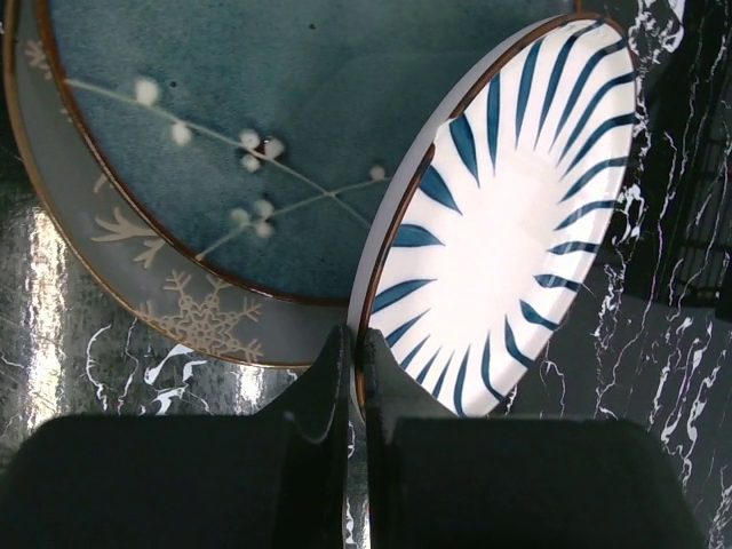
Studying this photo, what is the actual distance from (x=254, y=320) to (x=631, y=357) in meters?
0.325

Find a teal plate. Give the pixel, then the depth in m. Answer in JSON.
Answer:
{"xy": [230, 127], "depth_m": 0.172}

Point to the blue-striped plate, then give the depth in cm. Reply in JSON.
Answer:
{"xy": [503, 219], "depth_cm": 18.1}

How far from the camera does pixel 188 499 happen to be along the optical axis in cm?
3.2

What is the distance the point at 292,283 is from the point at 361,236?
0.040 m

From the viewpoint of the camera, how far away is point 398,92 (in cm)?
19.8

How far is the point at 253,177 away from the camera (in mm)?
180

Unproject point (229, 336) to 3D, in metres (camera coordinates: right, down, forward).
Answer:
(-0.058, 0.025, 0.188)

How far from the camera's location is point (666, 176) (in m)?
0.337

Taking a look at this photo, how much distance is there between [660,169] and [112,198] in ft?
1.184

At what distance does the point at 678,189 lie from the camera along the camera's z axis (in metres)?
0.347

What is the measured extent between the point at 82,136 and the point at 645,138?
344mm

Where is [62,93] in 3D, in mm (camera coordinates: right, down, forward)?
(-94, -57, 136)

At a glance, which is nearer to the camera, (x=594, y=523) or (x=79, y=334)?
(x=594, y=523)

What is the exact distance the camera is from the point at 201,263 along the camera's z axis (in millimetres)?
168

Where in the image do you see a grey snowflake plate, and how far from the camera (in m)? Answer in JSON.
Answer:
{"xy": [173, 310], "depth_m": 0.176}

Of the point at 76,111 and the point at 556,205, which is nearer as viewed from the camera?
the point at 76,111

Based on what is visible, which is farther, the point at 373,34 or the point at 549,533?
the point at 373,34

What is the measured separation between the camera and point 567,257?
219 millimetres

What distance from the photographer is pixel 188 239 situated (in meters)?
0.165
